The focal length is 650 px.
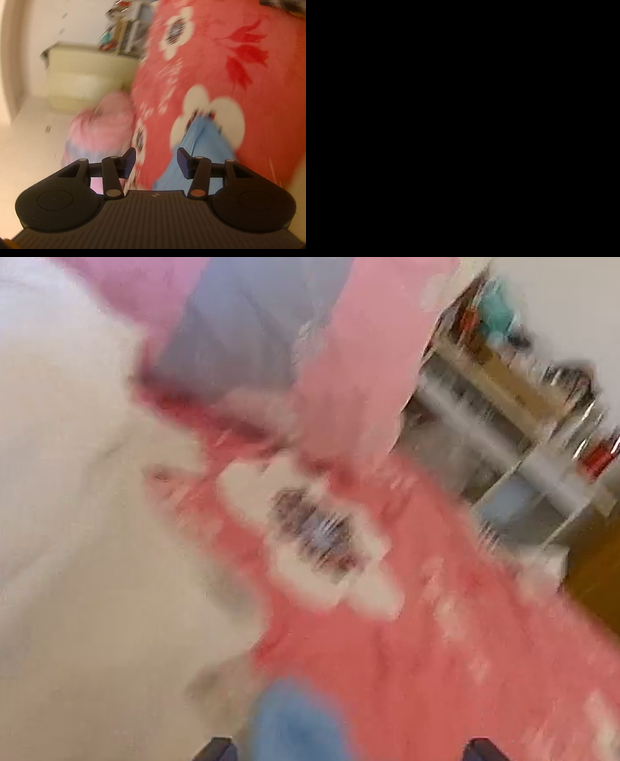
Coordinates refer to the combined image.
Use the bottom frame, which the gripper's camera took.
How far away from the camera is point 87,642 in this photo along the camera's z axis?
17.8 cm

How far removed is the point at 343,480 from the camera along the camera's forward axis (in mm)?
776

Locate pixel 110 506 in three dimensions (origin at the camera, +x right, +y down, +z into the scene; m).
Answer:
(-0.062, -0.002, 0.199)

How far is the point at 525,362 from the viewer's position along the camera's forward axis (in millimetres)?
1947

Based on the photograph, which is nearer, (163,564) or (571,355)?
(163,564)

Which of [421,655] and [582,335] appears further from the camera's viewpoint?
[582,335]

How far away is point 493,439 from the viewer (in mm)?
2039

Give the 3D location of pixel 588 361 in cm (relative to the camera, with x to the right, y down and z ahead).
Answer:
(101.4, -57.6, 223.6)

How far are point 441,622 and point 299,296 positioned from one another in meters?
0.356

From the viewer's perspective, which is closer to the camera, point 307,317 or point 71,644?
point 71,644

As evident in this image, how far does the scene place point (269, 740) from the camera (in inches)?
10.66

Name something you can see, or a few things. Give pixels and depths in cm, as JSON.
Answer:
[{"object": "shelf", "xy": [527, 422], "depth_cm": 197.2}, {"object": "red flowered bedspread", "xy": [431, 595], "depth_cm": 70.0}]

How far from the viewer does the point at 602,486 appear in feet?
6.805

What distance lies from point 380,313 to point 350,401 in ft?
0.337

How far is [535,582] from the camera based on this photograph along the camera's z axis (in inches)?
42.90

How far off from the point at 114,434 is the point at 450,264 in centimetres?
54.8

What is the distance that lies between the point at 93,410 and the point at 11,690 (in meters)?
0.092

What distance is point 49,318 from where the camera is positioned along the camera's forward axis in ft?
0.676
